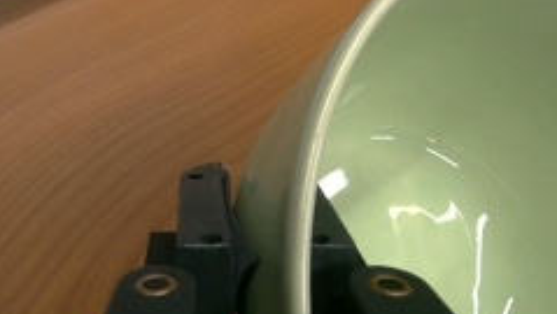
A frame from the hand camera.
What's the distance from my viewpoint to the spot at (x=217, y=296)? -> Approximately 7.8 cm.
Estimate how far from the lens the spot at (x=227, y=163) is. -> Maybe 20.2 cm.
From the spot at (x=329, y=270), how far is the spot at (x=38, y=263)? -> Just about 12.3 cm.
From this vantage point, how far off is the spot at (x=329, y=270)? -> The camera is 7.8 cm from the spot at (x=329, y=270).
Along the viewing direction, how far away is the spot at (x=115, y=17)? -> Somewhere near 20.3 cm.
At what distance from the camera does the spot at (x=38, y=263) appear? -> Its depth is about 16.1 cm.
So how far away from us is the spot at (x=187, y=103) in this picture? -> I'd say 20.4 cm.
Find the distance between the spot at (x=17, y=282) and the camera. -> I'd say 15.6 cm.
